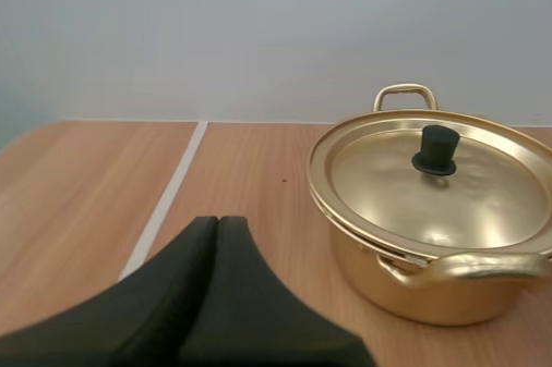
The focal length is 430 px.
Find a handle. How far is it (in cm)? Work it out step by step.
Location: (530, 268)
Opposite edges: (386, 272), (550, 267)
Span in the image = sqrt((550 - 386)^2 + (272 - 267)^2) = 164 px
Physical span ≈ 7.6 cm
Distance = focal length * physical span / span in the image = 430 * 7.6 / 164 = 19.9 cm
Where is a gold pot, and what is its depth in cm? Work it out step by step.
Location: (452, 210)
Opposite edges: (312, 150), (550, 269)
Span in the image = sqrt((550 - 312)^2 + (269 - 150)^2) = 266 px
Physical span ≈ 15.9 cm
Distance = focal length * physical span / span in the image = 430 * 15.9 / 266 = 25.7 cm
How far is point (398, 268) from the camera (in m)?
0.227
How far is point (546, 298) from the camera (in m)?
0.273
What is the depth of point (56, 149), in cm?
46.8
